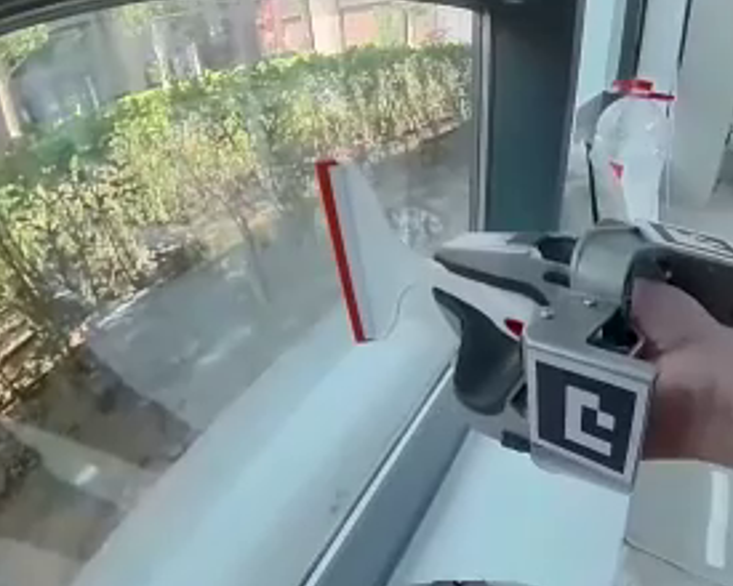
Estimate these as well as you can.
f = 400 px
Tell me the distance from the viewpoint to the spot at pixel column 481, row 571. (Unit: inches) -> 17.3
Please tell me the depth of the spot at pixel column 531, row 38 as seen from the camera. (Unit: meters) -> 0.510
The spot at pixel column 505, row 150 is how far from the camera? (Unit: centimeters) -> 61.0
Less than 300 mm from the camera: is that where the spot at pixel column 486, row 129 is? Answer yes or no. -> No.
